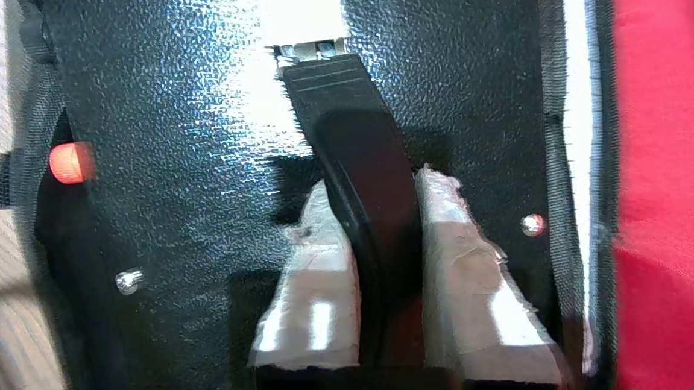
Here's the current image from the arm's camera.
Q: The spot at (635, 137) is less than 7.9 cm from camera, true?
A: no
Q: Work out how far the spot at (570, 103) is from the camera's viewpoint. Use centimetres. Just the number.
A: 15.9
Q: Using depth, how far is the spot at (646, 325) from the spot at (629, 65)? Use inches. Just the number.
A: 4.2
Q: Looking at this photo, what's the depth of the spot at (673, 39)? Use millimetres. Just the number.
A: 145
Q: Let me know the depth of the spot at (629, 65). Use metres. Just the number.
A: 0.153
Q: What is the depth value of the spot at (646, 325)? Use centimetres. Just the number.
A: 15.7
